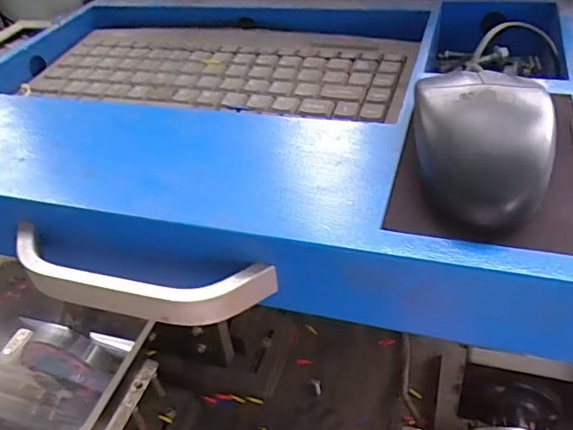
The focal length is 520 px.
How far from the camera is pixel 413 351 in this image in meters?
0.592

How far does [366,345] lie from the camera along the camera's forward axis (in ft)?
1.979

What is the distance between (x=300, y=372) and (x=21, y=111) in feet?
1.298

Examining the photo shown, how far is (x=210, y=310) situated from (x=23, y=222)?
115 mm

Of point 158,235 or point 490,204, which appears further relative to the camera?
point 158,235

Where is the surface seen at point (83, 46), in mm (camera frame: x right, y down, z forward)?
(-176, -146, 452)

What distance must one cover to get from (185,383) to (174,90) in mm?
353

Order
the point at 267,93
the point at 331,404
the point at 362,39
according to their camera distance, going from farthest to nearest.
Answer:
1. the point at 331,404
2. the point at 362,39
3. the point at 267,93

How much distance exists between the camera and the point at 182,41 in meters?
0.435

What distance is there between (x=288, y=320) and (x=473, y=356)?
240 millimetres

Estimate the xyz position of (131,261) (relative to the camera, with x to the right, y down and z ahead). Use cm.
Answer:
(-8.6, 2.6, 28.9)

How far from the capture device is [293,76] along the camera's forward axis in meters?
0.370

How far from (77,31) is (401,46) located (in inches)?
11.18

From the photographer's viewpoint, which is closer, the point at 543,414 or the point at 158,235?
the point at 158,235

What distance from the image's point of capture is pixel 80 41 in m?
0.463

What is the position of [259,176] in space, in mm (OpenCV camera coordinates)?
(-16, -23, 308)

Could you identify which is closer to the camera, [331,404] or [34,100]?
[34,100]

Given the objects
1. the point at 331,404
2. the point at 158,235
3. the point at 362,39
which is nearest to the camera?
the point at 158,235

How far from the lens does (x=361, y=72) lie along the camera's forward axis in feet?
1.200

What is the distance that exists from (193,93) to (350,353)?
0.364 m

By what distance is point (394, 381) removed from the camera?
0.569m

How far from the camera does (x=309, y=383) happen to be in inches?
22.53

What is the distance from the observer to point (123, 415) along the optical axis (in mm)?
496
